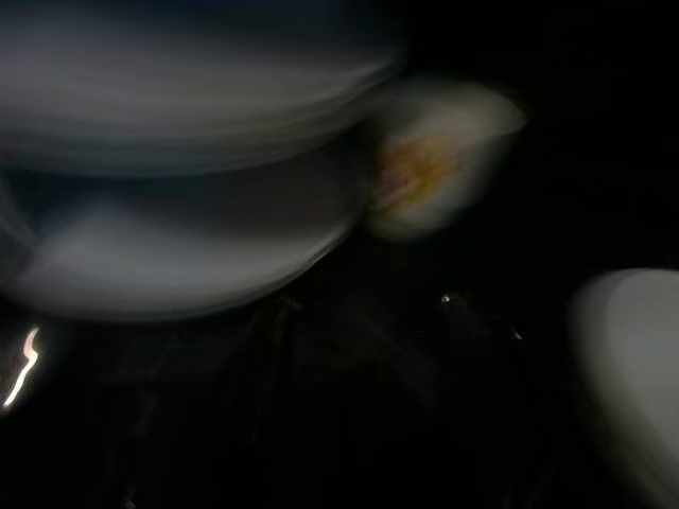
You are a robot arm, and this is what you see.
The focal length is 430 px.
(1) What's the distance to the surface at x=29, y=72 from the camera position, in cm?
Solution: Approximately 12.1 centimetres
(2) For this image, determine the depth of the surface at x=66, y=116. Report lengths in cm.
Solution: Approximately 12.4 centimetres
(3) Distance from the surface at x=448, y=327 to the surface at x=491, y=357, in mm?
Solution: Approximately 16 millimetres
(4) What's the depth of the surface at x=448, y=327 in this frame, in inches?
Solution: Approximately 3.9 inches
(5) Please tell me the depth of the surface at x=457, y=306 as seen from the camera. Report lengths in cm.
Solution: Approximately 10.1 centimetres
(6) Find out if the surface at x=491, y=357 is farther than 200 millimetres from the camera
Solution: No
